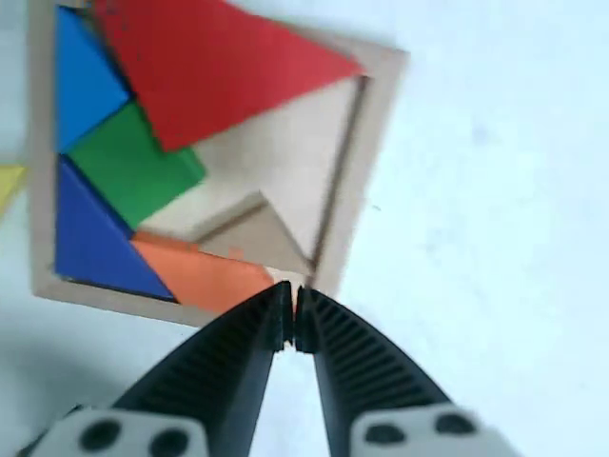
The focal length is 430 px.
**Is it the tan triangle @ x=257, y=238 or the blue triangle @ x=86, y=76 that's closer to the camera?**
the blue triangle

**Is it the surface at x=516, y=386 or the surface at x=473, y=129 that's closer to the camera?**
the surface at x=473, y=129

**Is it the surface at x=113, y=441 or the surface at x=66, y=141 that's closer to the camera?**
the surface at x=113, y=441

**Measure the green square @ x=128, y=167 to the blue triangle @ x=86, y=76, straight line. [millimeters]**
30 mm

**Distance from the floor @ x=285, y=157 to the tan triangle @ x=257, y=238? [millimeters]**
33 mm

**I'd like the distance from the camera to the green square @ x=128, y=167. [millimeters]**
148 mm

